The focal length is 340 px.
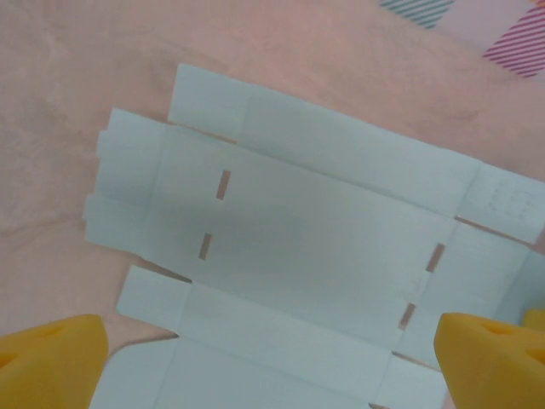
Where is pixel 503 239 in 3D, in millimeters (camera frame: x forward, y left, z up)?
(205, -146, -21)

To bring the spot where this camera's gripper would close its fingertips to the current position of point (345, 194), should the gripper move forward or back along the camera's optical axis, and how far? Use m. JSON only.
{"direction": "forward", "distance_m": 0.119}

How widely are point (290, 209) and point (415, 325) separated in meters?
0.114

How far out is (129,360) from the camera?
0.225m

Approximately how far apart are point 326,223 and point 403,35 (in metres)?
0.371

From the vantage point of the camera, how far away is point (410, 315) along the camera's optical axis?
22.0 cm

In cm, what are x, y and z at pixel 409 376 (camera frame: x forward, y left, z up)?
(22.9, -9.8, -11.8)

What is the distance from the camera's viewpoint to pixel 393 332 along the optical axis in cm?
22.4

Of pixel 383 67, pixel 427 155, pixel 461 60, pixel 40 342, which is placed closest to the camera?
pixel 40 342

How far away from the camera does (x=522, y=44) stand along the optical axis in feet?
1.525

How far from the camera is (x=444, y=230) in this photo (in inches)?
8.21

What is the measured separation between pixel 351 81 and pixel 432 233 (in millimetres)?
243

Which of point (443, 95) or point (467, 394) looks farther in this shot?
point (443, 95)

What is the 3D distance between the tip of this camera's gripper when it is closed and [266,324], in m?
0.150

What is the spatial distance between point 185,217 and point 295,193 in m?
0.077

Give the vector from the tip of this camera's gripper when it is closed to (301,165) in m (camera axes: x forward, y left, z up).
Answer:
(0.119, -0.021, 0.060)

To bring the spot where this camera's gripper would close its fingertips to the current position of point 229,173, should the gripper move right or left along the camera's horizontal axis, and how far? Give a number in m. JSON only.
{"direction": "left", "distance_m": 0.026}

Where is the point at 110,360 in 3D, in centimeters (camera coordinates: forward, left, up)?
(22.2, 10.6, -10.3)

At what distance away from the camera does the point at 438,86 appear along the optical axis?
43.1cm

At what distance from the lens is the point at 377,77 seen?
0.406 m

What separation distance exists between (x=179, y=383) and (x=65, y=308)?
93mm

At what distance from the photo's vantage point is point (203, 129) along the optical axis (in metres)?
0.215

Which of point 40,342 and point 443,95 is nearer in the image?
point 40,342

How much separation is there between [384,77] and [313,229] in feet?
0.922

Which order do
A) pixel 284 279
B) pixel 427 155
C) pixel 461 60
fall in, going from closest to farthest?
pixel 427 155, pixel 284 279, pixel 461 60

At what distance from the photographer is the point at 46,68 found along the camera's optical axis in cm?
29.4
